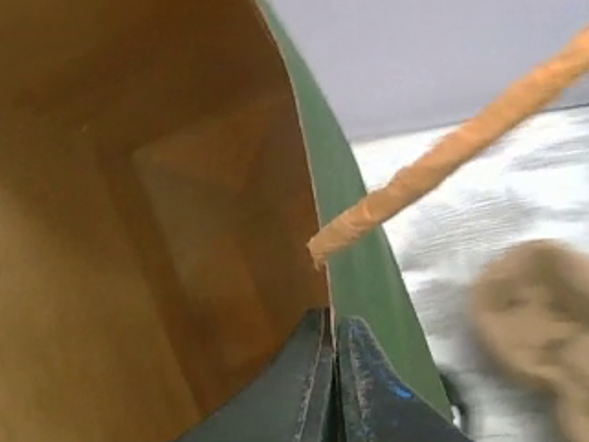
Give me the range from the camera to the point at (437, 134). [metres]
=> Depth: 0.74 m.
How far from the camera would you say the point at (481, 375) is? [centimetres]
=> Looks like 60 cm.
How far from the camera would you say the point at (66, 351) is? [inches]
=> 11 in.
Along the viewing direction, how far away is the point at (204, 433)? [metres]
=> Approximately 0.08 m.
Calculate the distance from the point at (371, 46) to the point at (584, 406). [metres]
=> Roughly 0.36 m in a straight line.
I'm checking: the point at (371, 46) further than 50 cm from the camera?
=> yes
